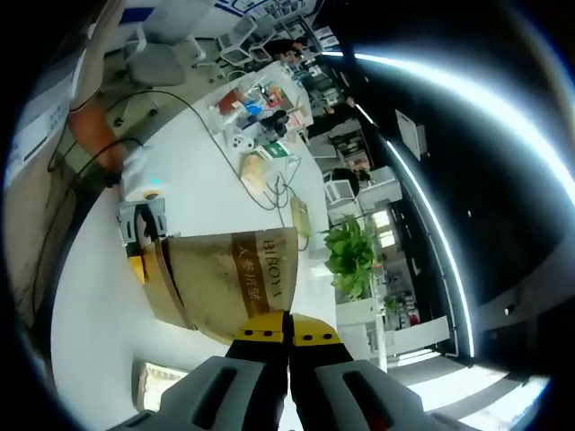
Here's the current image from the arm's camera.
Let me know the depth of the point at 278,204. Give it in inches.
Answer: Roughly 32.6 in from the viewpoint.
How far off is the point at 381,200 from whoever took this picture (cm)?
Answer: 484.9 cm.
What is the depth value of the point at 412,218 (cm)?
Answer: I'd say 464.9 cm.
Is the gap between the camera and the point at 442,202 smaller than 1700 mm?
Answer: No.
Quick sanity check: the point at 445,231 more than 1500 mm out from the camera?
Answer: Yes.
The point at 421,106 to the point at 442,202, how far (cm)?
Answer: Estimated: 189.9 cm.
